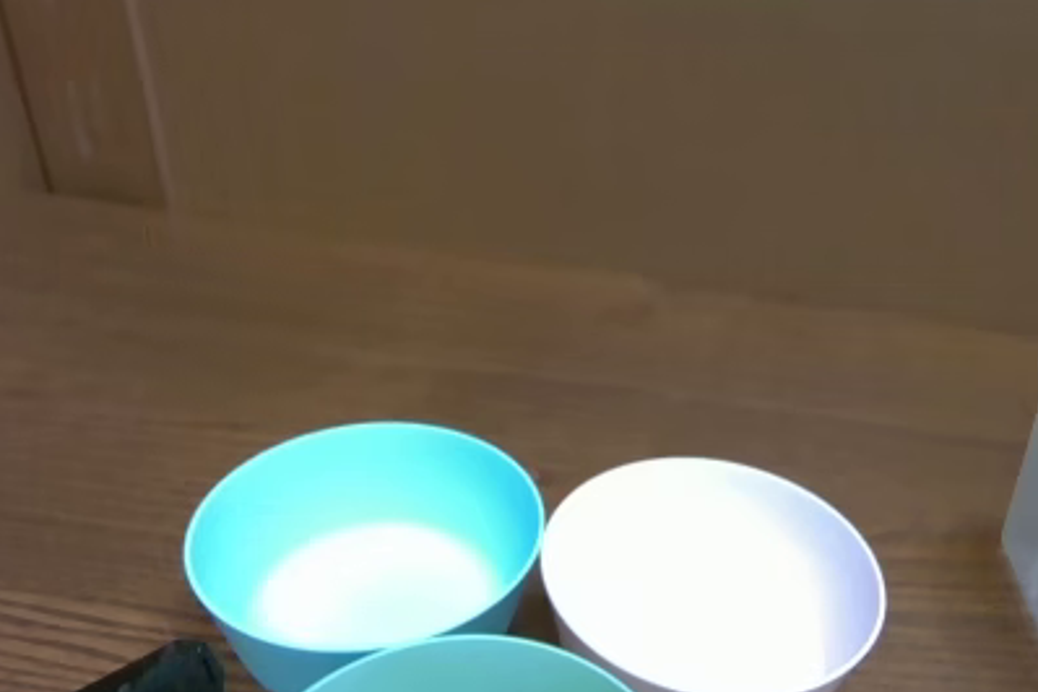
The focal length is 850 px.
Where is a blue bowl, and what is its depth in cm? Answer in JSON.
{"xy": [362, 537], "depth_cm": 34.7}
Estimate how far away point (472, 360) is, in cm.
49.1
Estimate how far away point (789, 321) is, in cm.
58.1
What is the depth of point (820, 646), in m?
0.308
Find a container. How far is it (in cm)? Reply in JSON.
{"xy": [714, 586], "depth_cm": 34.2}
